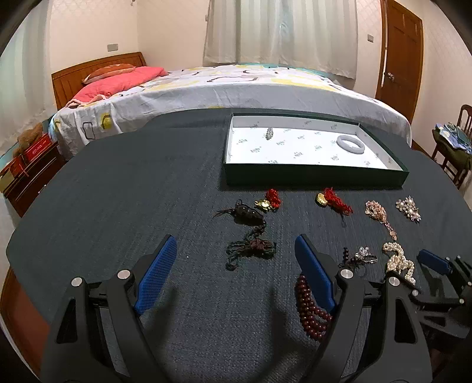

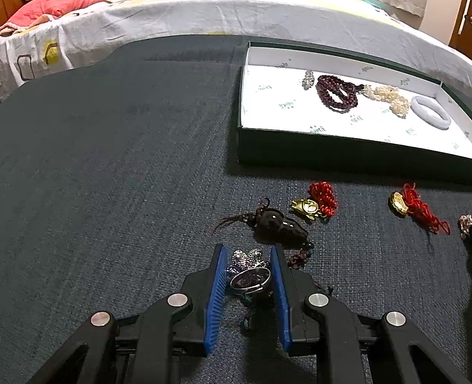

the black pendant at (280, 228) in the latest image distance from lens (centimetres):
14.3
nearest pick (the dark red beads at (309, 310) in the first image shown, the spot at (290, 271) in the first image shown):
dark red beads at (309, 310) in the first image shown
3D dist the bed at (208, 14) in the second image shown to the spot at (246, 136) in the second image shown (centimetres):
48.2
